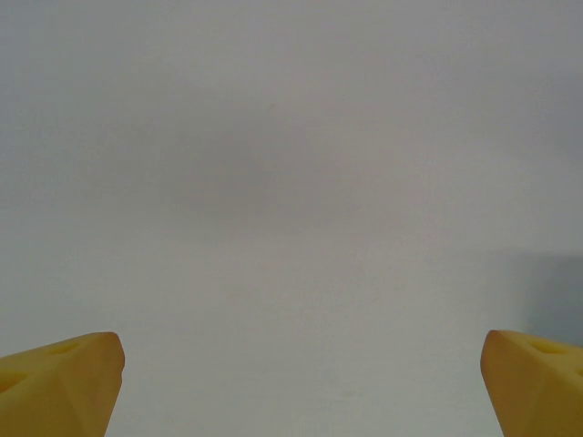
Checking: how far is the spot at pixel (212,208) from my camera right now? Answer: around 25.5 centimetres
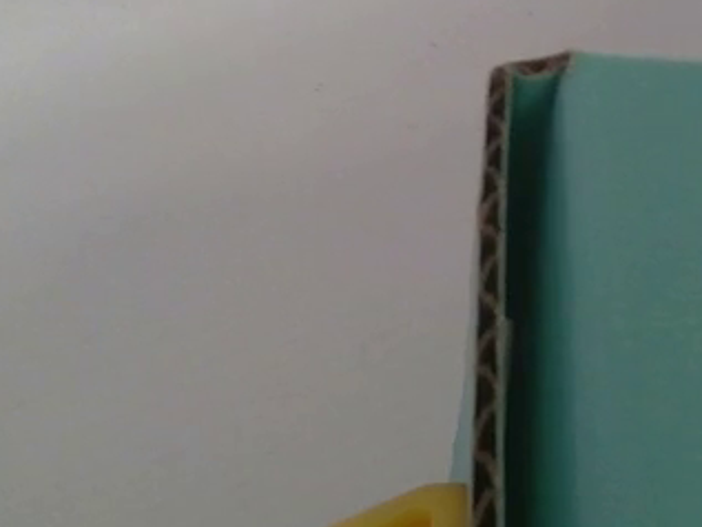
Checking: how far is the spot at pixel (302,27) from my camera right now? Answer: around 21.4 centimetres
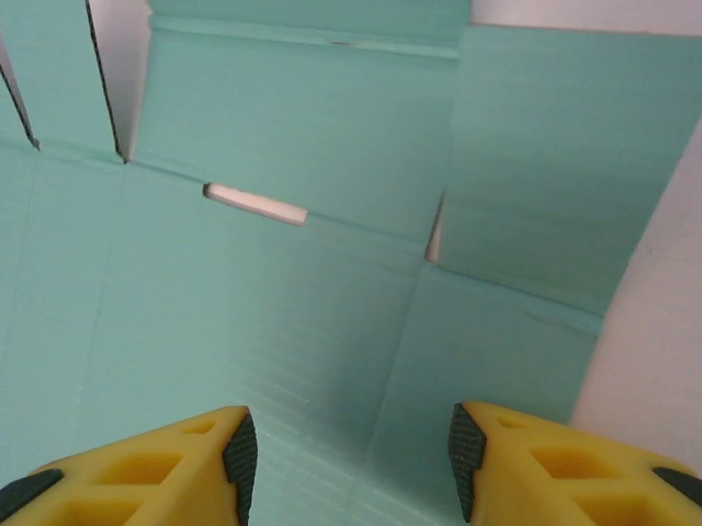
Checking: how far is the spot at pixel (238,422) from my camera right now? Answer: around 8.2 centimetres
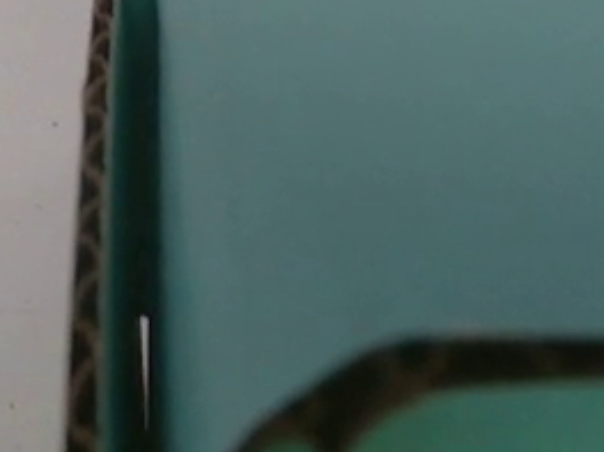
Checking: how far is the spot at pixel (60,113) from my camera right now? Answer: around 21.4 centimetres
